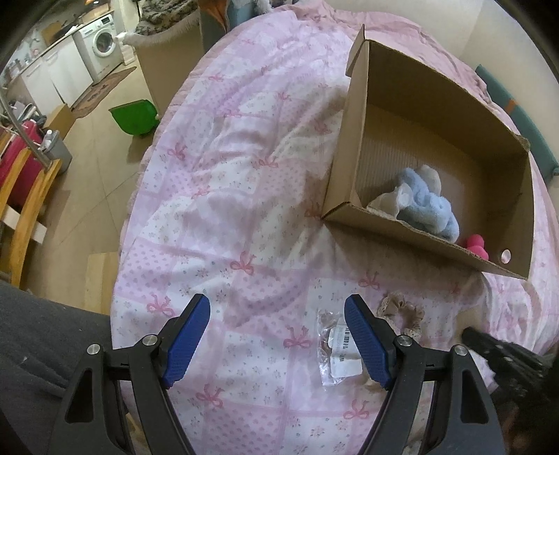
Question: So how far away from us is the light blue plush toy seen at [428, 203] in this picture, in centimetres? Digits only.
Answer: 15.7

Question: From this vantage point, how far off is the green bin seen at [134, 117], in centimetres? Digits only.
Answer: 73.5

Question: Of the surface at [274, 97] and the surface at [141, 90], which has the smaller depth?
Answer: surface at [274, 97]

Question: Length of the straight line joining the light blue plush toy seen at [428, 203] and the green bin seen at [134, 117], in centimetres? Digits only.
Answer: 112.9

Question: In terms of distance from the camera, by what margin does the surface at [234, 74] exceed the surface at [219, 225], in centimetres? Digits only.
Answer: 5.0

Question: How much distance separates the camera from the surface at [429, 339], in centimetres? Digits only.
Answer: 17.4

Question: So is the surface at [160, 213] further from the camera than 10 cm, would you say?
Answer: Yes.

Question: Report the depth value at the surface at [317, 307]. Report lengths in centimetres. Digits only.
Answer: 18.3

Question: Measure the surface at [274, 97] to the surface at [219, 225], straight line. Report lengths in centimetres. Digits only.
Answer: 21.5

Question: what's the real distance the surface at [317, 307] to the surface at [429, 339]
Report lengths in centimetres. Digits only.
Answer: 14.2

